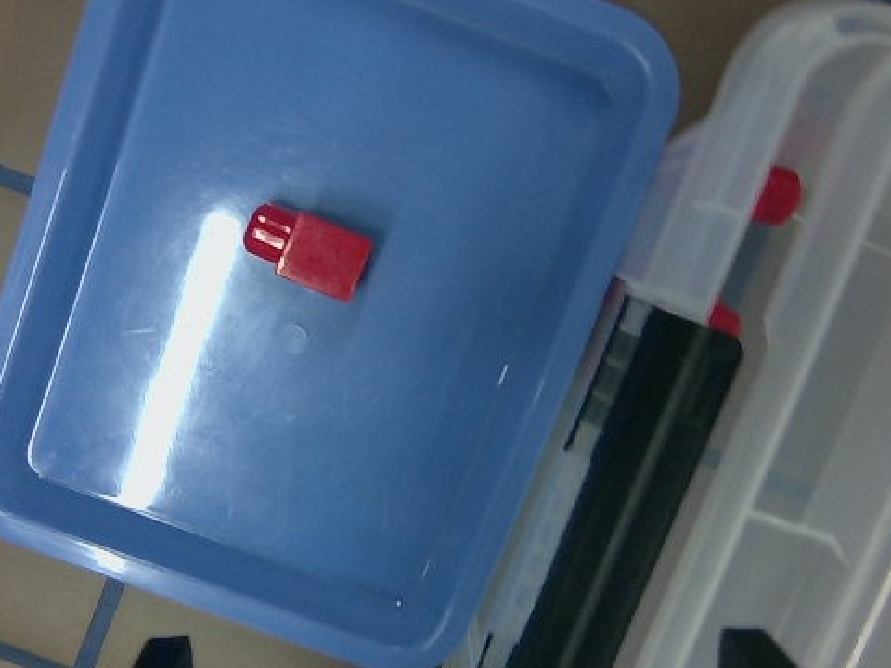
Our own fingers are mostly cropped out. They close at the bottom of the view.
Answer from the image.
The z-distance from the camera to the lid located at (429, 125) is 16 in.
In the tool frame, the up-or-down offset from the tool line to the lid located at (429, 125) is 5 in up.
